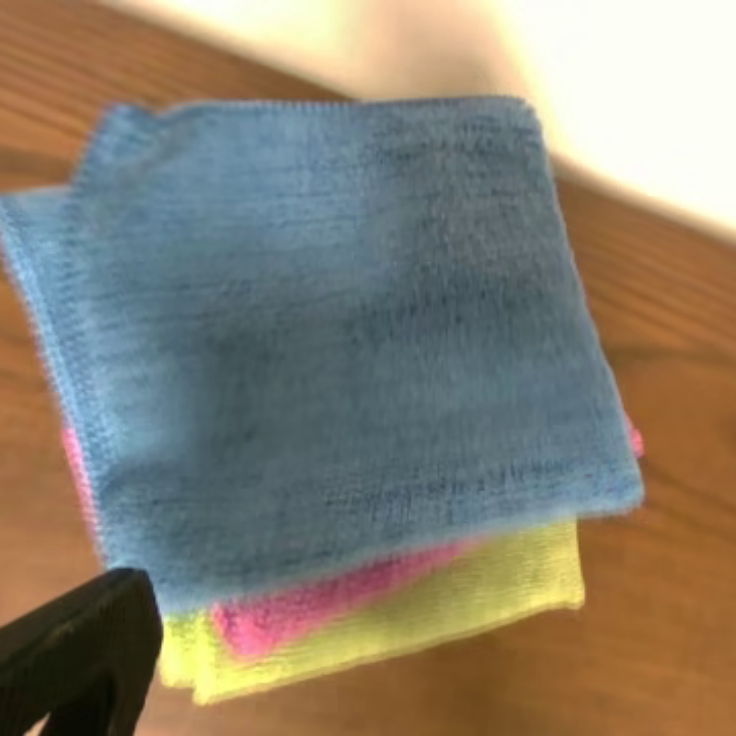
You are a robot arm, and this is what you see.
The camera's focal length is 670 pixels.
- the blue cloth observed depth: 191 mm
- the blue cloth width: 152 mm
